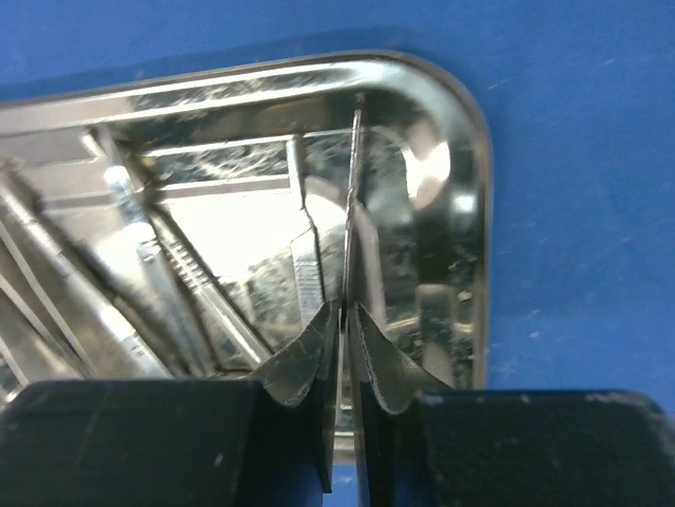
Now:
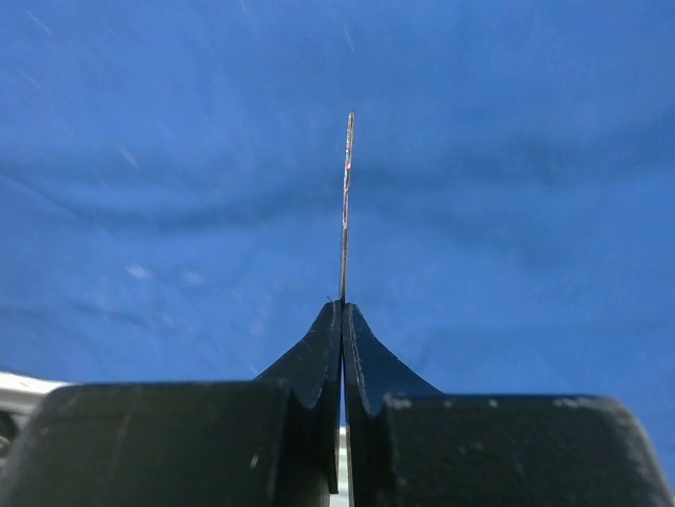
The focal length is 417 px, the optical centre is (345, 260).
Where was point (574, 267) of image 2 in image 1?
out of view
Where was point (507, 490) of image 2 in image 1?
on the gripper
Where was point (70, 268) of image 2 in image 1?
out of view
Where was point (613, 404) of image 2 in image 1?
on the gripper
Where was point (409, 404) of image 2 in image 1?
on the gripper
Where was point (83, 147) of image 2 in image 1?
out of view
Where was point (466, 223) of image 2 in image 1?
out of view
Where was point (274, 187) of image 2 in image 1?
out of view
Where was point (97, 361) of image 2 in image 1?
out of view
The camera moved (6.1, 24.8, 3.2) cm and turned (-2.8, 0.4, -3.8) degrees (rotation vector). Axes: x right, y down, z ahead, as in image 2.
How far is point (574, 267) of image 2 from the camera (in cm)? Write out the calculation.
Same point in image 1: out of view, so can't triangulate
Estimated depth ≈ 23.3 cm
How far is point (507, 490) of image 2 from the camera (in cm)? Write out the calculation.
Same point in image 1: it moves with the camera, so can't triangulate
Estimated depth ≈ 2.9 cm
